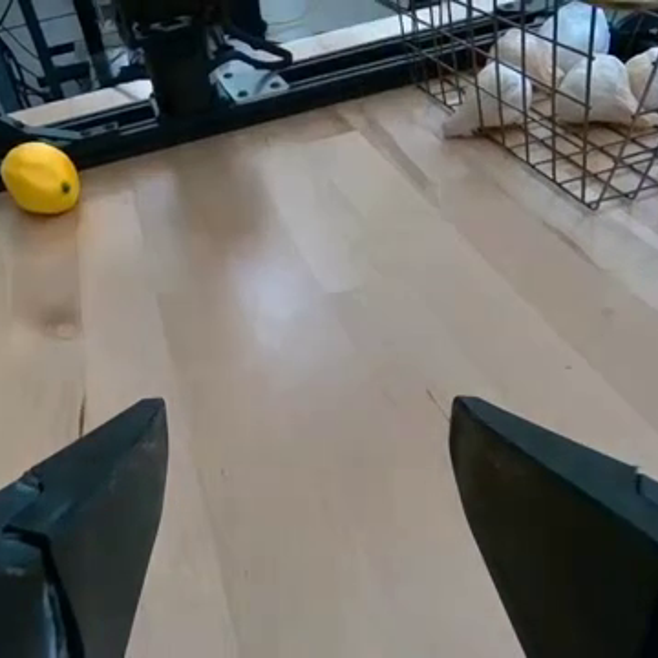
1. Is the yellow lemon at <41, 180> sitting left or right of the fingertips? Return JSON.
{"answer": "left"}
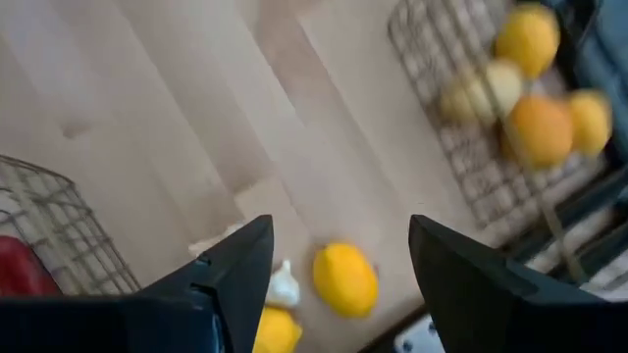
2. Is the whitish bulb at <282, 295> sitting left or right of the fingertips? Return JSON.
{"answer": "left"}
